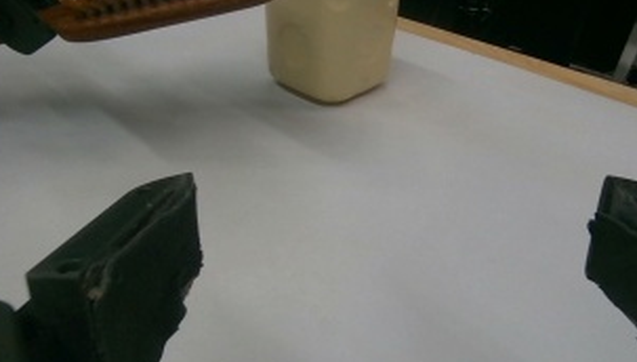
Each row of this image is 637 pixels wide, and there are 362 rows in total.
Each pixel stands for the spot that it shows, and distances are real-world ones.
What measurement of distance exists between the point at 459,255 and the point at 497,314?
1.45 inches

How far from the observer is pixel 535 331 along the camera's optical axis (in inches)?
7.57

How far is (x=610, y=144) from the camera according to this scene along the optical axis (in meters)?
0.32

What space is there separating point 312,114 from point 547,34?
65.27 inches

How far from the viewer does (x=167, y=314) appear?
8.1 centimetres

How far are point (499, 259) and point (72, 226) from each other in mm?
217

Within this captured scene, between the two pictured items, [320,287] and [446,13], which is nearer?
[320,287]

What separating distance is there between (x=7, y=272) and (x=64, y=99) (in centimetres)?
17.4

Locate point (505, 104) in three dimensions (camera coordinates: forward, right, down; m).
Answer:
(0.366, 0.154, -0.063)

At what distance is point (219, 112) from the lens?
34.1 centimetres

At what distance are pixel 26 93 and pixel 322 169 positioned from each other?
0.24 meters

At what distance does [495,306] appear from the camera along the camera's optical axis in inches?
7.99

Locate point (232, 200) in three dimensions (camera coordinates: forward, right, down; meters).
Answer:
(0.259, -0.047, 0.011)

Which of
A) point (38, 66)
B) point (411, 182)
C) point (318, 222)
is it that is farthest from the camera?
point (38, 66)

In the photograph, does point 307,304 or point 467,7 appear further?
point 467,7

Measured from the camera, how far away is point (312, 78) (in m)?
0.34

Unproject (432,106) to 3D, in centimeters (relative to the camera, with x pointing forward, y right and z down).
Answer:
(35.8, 9.1, -5.9)

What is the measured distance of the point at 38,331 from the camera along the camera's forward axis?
0.07m

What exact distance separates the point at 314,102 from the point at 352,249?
16.0 cm

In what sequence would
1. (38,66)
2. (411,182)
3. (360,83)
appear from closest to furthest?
(411,182)
(360,83)
(38,66)

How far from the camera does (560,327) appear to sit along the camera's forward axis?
0.637 feet

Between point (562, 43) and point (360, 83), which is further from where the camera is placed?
point (562, 43)

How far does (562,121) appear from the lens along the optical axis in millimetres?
344
